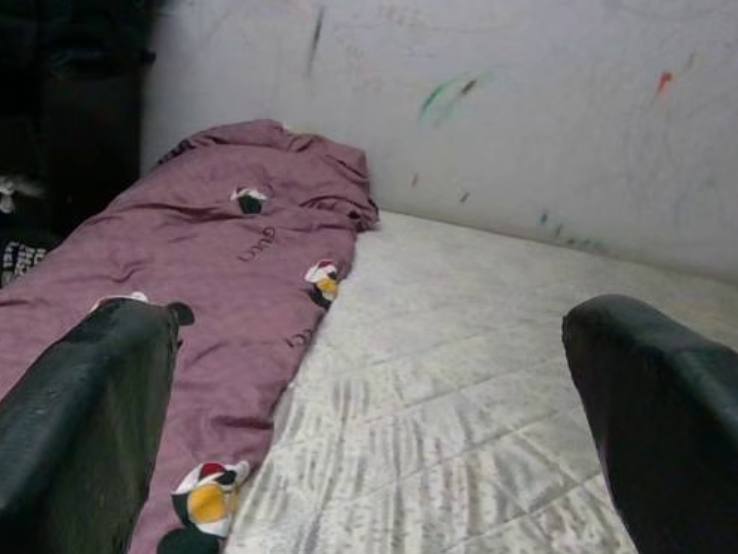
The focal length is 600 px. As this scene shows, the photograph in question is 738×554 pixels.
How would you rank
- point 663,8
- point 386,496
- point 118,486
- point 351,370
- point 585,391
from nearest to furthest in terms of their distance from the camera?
1. point 118,486
2. point 585,391
3. point 386,496
4. point 351,370
5. point 663,8

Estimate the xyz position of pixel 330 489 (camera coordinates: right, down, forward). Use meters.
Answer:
(-0.038, 0.208, 0.589)

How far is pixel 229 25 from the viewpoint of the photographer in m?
1.266

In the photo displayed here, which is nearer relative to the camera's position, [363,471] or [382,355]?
[363,471]

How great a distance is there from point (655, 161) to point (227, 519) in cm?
111.4

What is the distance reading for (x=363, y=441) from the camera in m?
0.660

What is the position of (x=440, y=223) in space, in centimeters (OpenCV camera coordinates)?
(15.4, -11.7, 133.6)

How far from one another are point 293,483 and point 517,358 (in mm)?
415

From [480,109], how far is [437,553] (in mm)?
953

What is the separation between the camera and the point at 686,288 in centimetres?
123.1

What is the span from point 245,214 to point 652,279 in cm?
81.4

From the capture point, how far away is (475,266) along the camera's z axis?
1156mm

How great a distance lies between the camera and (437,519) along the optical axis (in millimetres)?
581

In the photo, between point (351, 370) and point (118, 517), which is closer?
point (118, 517)

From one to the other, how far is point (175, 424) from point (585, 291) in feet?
2.634

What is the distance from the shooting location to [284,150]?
1.264 metres

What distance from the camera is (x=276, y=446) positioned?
0.630 metres

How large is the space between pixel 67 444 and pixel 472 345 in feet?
2.800

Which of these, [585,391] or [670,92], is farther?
[670,92]

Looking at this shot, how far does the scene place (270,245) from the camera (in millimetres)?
1017

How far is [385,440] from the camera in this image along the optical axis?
66.9 centimetres

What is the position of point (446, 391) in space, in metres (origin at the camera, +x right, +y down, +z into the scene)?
(0.097, 0.145, 0.774)

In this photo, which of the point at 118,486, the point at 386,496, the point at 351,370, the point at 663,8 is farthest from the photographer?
the point at 663,8
